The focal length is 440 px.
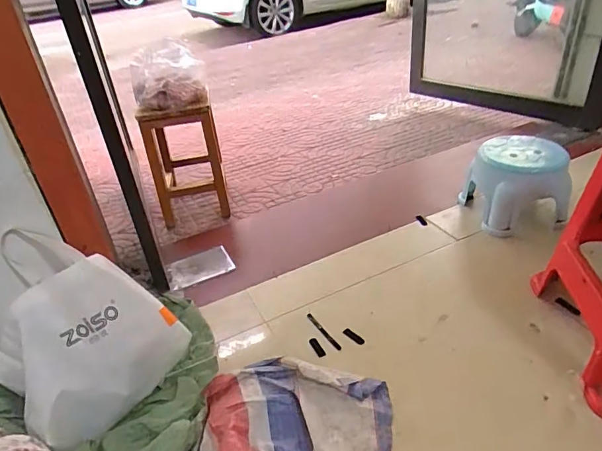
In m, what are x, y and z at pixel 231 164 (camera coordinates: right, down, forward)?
(-0.275, -0.243, 1.755)

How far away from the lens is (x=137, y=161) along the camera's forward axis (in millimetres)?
1572

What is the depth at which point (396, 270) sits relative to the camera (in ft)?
3.802

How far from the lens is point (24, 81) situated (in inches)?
26.42

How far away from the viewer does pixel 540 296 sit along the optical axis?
1.045 m

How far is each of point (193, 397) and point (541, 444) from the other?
0.623m

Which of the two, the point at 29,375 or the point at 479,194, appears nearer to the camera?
the point at 29,375

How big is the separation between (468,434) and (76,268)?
0.749 m

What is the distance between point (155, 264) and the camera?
3.536ft

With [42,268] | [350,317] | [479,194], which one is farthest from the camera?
[479,194]

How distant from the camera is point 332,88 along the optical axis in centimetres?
265.0

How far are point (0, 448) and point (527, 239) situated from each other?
1276 mm

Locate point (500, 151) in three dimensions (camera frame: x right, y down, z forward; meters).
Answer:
(0.592, -0.219, 1.310)

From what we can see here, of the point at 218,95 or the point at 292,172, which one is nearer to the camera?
the point at 292,172

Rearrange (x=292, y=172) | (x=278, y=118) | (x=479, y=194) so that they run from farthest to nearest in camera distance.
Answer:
(x=278, y=118)
(x=292, y=172)
(x=479, y=194)

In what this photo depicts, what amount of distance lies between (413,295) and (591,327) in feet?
1.255

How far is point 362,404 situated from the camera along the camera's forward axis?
0.836 m

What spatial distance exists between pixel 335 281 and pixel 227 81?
1767mm

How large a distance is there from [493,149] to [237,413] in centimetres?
104.0

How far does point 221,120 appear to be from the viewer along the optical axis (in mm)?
2088

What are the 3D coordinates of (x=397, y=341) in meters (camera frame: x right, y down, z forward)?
(0.208, 0.251, 0.955)

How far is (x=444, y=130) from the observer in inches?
81.79

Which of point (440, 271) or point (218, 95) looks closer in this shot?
point (440, 271)
